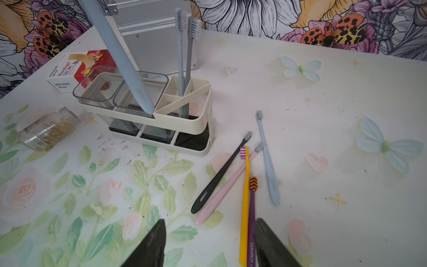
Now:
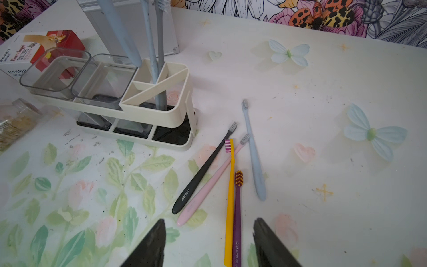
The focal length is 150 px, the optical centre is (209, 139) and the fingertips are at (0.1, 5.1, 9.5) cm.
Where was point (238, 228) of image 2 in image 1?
[252, 230]
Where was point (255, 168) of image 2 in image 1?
[269, 175]
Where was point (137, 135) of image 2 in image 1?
[160, 140]
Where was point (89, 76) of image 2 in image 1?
[126, 89]
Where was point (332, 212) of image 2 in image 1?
[346, 221]
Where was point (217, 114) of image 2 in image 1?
[232, 124]
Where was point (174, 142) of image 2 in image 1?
[194, 148]
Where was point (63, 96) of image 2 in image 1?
[104, 105]
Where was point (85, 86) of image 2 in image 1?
[122, 97]
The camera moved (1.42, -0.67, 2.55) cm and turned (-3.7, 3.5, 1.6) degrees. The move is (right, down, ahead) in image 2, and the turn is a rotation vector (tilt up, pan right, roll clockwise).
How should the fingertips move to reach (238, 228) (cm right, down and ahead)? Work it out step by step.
Match in image 1: (252, 230)
Lens distortion: small
Corrected for the turn = (252, 230) rotated by (3.7, -3.5, -1.6) degrees = (243, 215)
Disparity in y = 215 - 228 = -13 px
Pixels from centre = 215 - 139 = 76 px
Depth = (focal length × move down - pixels from centre × move ahead) / disparity = (150 × (-0.67) - 76 × 2.55) / (-13) = (-100.5 - 193.8) / (-13) = -294.3 / (-13) = 22.6 cm
Right of the camera ≈ 4.3 cm
Down from the camera ≈ 12.5 cm
Offset = (right, down, depth) - fingertips = (4.3, 12.5, 22.6) - (0.1, 5.1, 9.5) = (4.2, 7.4, 13.1) cm
Would the fingertips close on that exact spot? no
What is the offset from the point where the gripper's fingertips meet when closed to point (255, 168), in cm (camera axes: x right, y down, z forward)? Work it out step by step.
Match in image 1: (269, 175)
Lens distortion: small
Corrected for the turn = (269, 175) rotated by (3.7, -3.5, -1.6) degrees = (259, 163)
Disparity in y = 163 - 168 = -5 px, too small to triangulate
Estimated depth ≈ 25.9 cm
Right of the camera ≈ 8.0 cm
Down from the camera ≈ 4.7 cm
Offset = (right, down, depth) - fingertips = (8.0, 4.7, 25.9) - (0.1, 5.1, 9.5) = (7.9, -0.4, 16.4) cm
Would the fingertips close on that exact spot? no
